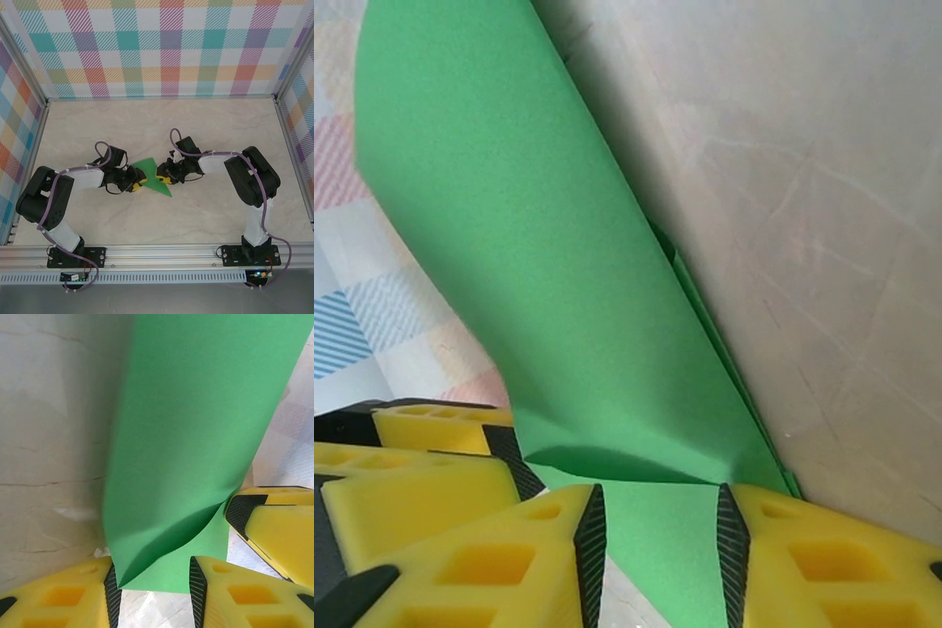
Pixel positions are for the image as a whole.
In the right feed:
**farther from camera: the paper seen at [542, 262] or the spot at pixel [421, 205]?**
the spot at pixel [421, 205]

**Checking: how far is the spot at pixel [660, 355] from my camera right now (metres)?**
about 0.092m

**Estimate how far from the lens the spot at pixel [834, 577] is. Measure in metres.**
about 0.069m

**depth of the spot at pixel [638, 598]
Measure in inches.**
about 7.1in

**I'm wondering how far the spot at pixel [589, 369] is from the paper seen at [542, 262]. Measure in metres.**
about 0.025m

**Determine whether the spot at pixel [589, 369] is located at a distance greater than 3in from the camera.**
yes

